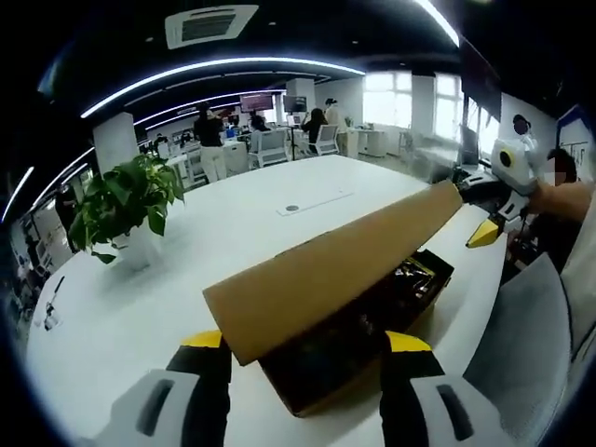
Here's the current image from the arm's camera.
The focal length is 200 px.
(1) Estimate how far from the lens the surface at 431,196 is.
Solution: 0.161 metres.
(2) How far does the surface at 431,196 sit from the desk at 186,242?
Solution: 0.575 metres.
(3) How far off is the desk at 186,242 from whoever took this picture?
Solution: 0.489 metres.
